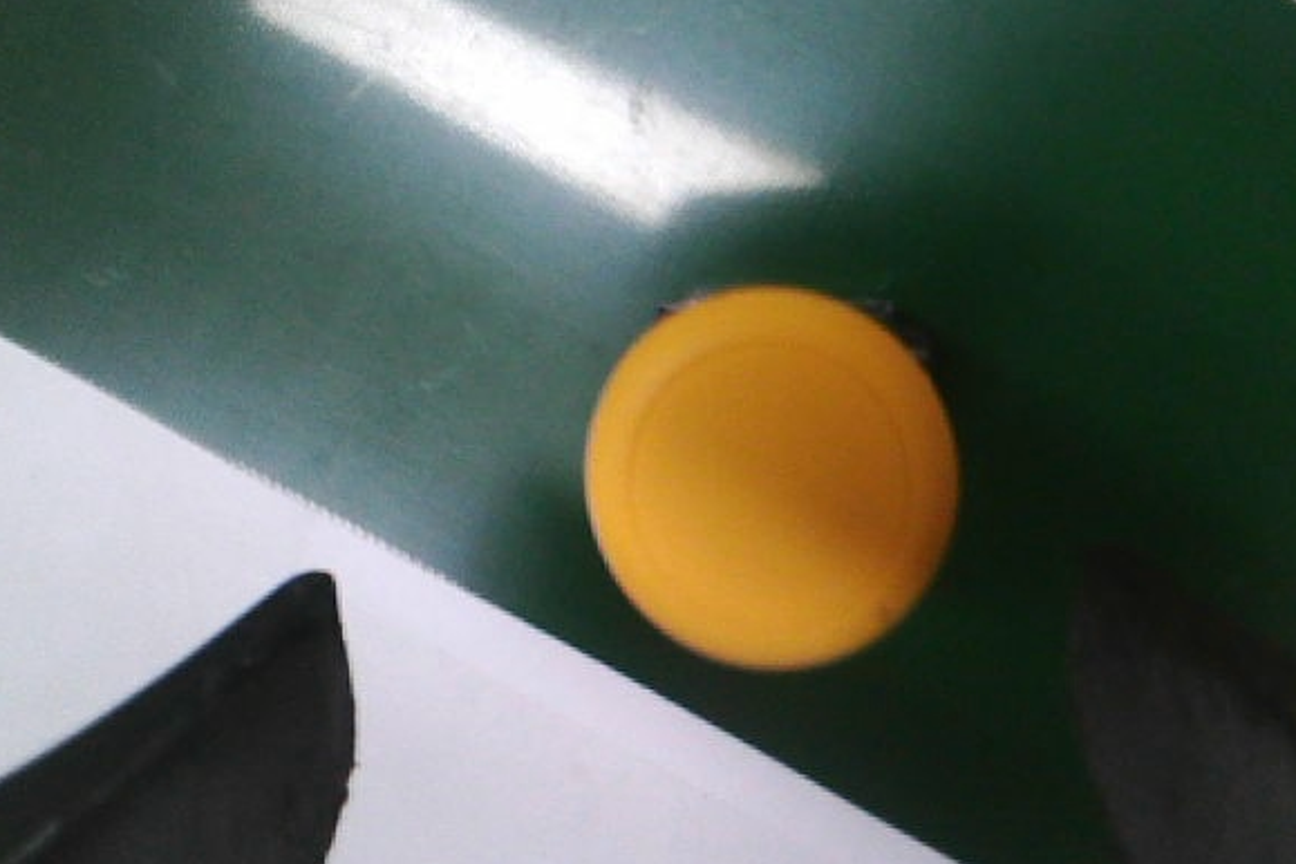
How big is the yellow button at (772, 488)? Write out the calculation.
True size ≈ 4.2 cm
Edge pixels: (772, 287), (772, 668)
Apparent size = 668 − 287 = 381 px
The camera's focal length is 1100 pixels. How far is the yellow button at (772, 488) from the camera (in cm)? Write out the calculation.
Distance = focal length × true size / apparent size = 1100 × 4.2 / 381 = 12.1 cm
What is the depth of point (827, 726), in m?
0.188
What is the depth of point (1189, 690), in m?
0.092
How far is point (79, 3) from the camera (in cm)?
18.8
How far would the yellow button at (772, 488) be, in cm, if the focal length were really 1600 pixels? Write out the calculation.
Distance = focal length × true size / apparent size = 1600 × 4.2 / 381 = 17.6 cm
